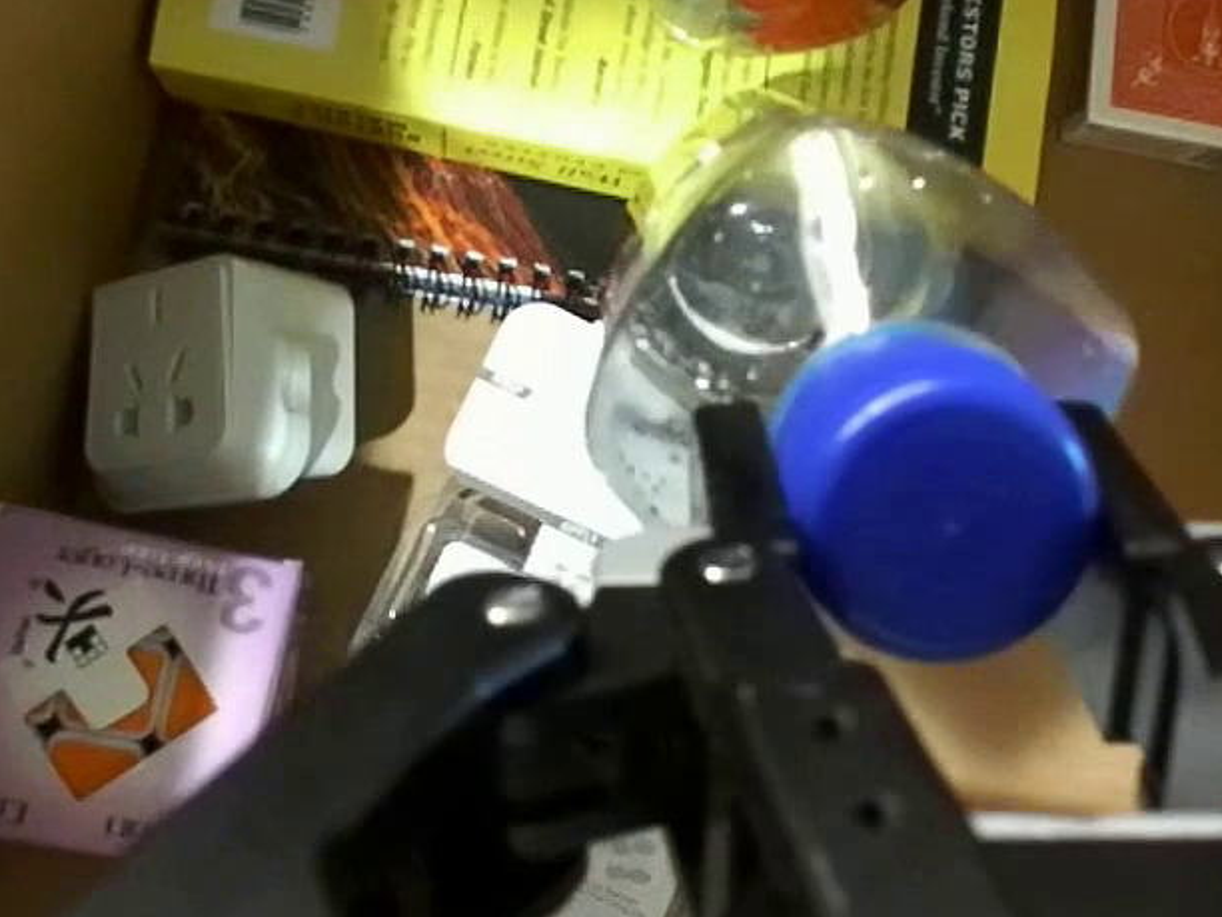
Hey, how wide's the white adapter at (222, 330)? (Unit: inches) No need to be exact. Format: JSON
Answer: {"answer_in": 2}
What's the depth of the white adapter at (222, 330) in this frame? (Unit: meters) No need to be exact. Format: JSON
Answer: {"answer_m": 0.30}
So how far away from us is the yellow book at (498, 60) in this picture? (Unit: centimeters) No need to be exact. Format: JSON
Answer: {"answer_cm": 33}
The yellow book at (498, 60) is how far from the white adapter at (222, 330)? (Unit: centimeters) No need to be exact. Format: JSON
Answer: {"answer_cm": 9}
